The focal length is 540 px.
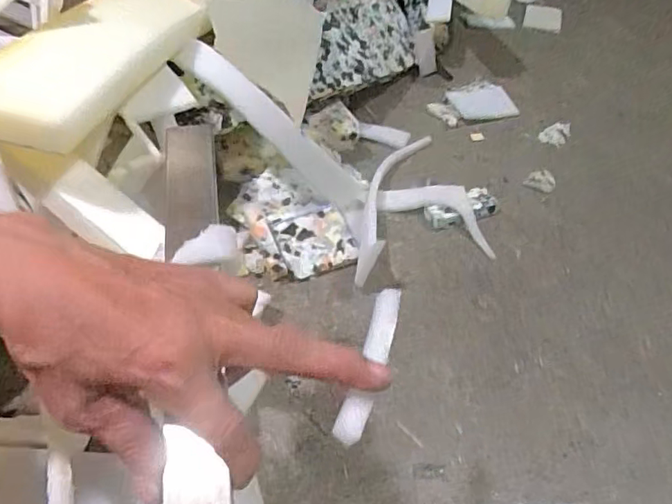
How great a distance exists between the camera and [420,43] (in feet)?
3.325

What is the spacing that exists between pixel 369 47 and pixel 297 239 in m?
0.389

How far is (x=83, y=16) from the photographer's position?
55.2cm

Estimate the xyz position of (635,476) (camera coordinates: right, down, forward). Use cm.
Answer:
(28.5, 21.3, 51.2)

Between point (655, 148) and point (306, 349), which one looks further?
point (655, 148)

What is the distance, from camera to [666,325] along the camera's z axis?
64.6cm

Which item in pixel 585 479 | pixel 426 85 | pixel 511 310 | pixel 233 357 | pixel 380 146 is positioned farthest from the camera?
pixel 426 85

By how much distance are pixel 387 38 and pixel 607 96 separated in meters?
0.464

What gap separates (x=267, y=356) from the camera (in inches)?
9.39

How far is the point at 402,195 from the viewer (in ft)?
2.523

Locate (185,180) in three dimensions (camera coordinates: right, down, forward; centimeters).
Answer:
(-19.5, -9.3, 69.9)

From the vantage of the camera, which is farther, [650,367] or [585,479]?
[650,367]

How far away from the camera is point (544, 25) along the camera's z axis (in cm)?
128.8

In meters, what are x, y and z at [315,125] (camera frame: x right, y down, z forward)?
(-0.030, -0.180, 0.769)

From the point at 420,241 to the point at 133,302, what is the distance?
1.750 ft

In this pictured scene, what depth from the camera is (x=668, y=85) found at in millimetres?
1094

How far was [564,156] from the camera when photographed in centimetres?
88.3

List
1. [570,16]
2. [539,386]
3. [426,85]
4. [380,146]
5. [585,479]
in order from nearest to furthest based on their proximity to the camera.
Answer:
[585,479], [539,386], [380,146], [426,85], [570,16]

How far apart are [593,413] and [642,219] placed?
1.193ft

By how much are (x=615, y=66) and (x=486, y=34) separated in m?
0.282

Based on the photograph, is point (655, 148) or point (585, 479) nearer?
point (585, 479)

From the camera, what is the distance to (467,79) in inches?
40.28

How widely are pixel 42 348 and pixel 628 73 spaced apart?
1.245 metres
